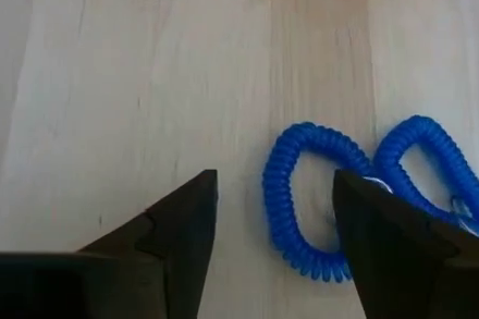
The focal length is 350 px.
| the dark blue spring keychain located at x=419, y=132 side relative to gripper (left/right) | Right |
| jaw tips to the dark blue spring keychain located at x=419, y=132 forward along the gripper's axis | 1.5 inches |
